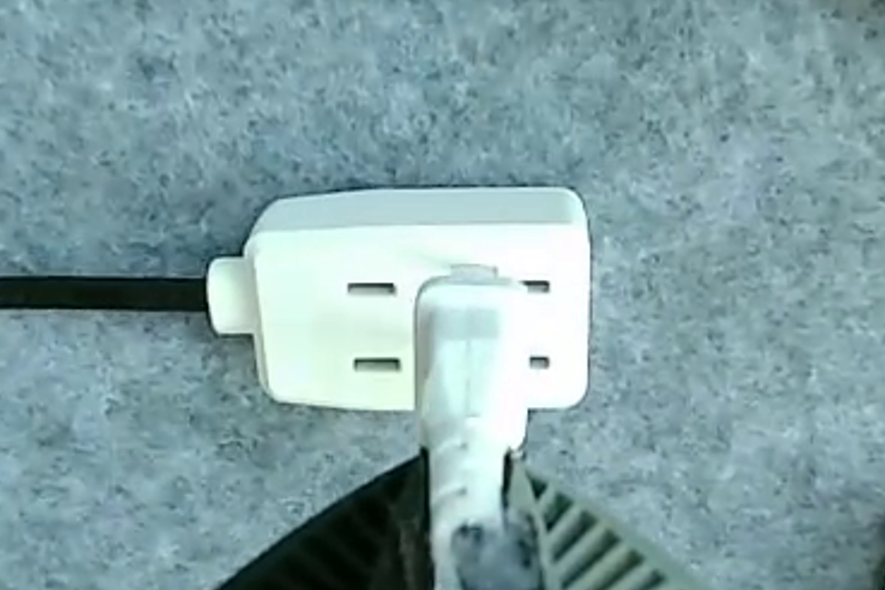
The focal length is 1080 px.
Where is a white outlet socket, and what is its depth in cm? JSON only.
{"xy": [320, 300], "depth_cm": 15.4}
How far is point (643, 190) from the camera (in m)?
0.17
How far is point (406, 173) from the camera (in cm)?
16.6
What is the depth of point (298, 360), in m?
0.16
